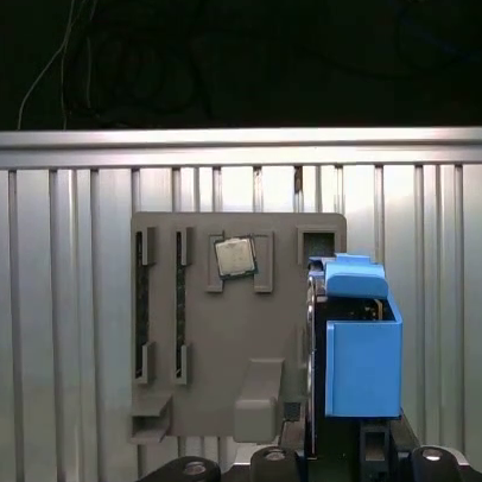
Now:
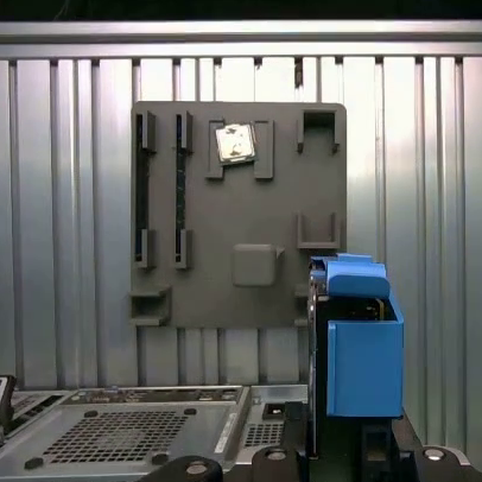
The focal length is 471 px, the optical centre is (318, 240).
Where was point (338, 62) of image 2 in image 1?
[338, 170]
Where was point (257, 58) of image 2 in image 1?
[256, 167]
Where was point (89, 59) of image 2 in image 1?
[88, 169]
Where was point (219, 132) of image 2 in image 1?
[218, 246]
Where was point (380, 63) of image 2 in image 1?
[380, 171]
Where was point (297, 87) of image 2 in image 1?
[296, 196]
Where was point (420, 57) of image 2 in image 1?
[420, 164]
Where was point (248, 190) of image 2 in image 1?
[248, 303]
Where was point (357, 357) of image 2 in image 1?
moved
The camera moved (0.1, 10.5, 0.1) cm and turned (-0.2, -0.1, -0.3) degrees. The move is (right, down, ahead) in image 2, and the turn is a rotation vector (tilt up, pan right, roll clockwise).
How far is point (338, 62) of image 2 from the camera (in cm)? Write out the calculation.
In image 1: (338, 170)
Lens distortion: small
Without the rotation = (338, 170) rotated by (0.2, 0.1, 0.3) degrees = (339, 168)
Disparity in y = 168 - 62 = 106 px
Pixels from centre = 168 - 240 = -72 px
Depth = (focal length · move down - pixels from centre · move ahead) / disparity = (471 · 10.5 - (-72) · 0.1) / 106 = (4945.5 - (-7.2)) / 106 = 4952.7 / 106 = 46.7 cm
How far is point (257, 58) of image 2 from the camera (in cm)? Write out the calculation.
In image 1: (256, 167)
Lens distortion: small
Without the rotation = (256, 167) rotated by (0.2, 0.1, 0.3) degrees = (257, 165)
Disparity in y = 165 - 58 = 107 px
Pixels from centre = 165 - 240 = -75 px
Depth = (focal length · move down - pixels from centre · move ahead) / disparity = (471 · 10.5 - (-75) · 0.1) / 107 = (4945.5 - (-7.5)) / 107 = 4953 / 107 = 46.3 cm
